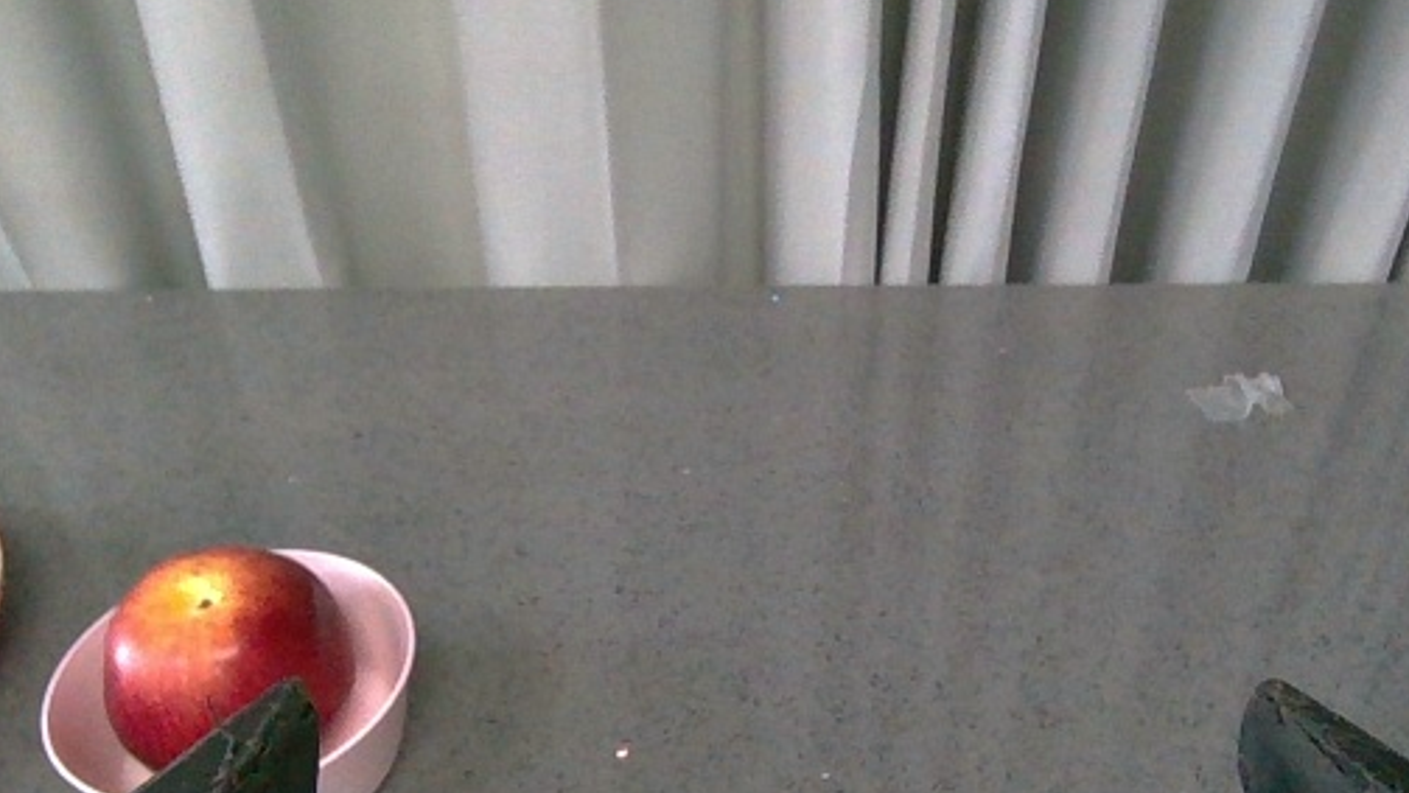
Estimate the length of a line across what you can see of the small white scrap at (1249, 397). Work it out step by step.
True span ≈ 5.4 cm
Opposite edges: (1189, 397), (1287, 397)
Span in pixels = 1287 - 1189 = 98 px
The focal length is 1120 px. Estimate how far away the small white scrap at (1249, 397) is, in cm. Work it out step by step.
Depth = focal length × true span / span in pixels = 1120 × 5.4 / 98 = 61.7 cm
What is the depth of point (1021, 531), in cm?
51.1
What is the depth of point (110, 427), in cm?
59.3
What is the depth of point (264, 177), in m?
0.69
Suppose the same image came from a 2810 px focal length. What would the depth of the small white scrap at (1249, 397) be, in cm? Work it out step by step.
Depth = focal length × true span / span in pixels = 2810 × 5.4 / 98 = 154.8 cm
